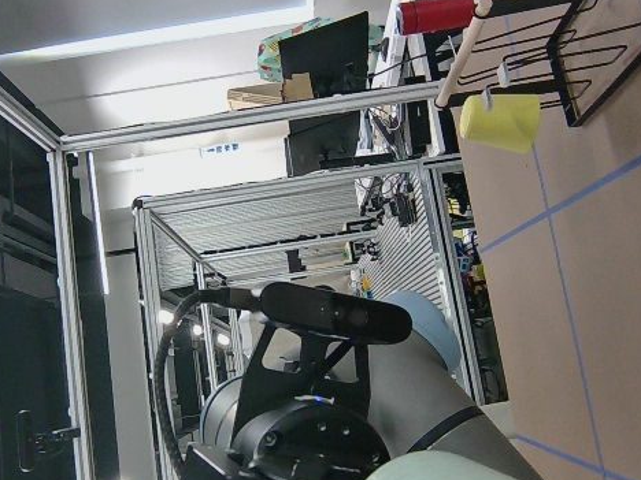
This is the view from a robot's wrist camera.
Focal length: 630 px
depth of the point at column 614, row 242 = 0.84 meters
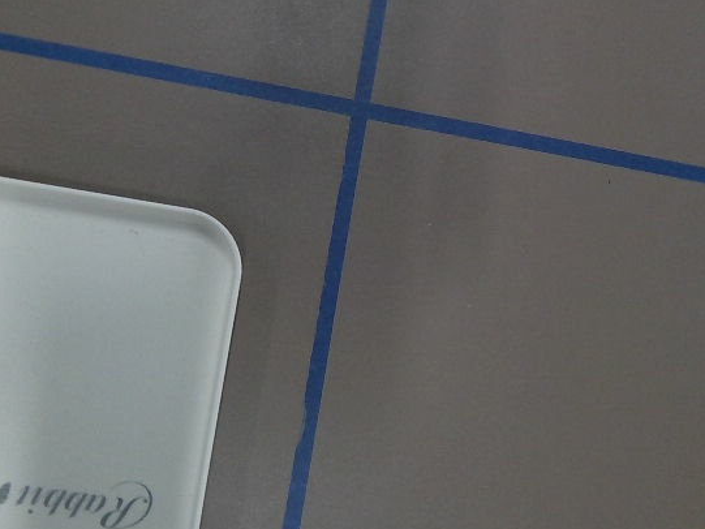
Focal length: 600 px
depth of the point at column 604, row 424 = 0.38 meters
